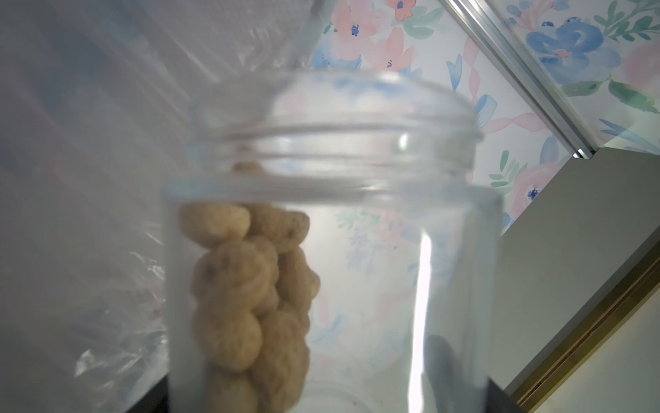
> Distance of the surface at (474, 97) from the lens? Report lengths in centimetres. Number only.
48.0
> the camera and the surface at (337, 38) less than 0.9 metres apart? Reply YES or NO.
YES
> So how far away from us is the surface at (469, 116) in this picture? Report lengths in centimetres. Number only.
48.2
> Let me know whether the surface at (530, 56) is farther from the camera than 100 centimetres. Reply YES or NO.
NO
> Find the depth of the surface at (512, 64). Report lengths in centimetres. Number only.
46.0
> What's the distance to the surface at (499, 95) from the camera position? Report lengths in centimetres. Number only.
48.7
